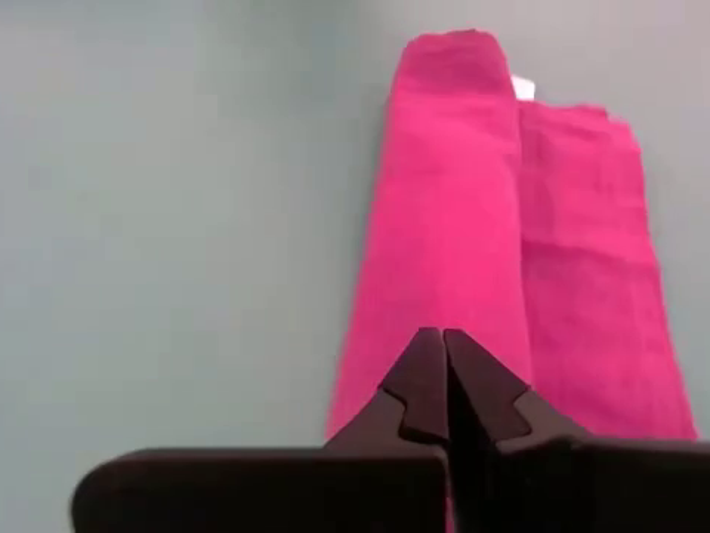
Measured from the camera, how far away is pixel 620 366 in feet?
0.61

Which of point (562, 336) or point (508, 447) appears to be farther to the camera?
point (562, 336)

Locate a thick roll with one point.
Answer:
[443,222]

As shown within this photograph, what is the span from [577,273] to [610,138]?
0.09 m

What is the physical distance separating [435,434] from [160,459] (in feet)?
0.12

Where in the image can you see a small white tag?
[522,89]

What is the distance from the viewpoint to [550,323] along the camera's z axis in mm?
195

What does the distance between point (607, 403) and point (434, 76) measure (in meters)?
0.17

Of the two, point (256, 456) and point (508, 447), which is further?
point (508, 447)

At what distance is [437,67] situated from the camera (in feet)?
0.81

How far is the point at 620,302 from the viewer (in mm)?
201

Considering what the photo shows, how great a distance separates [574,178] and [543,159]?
18mm

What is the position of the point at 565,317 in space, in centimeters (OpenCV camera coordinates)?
(9.0, 2.2, 19.7)

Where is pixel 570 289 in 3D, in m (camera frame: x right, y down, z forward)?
(0.094, 0.010, 0.203)

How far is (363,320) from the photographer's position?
187 millimetres

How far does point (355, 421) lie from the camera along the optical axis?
0.07 m

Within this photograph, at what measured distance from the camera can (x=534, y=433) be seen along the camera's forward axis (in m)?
0.06

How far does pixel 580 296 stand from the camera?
0.661ft

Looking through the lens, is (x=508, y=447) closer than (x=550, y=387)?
Yes
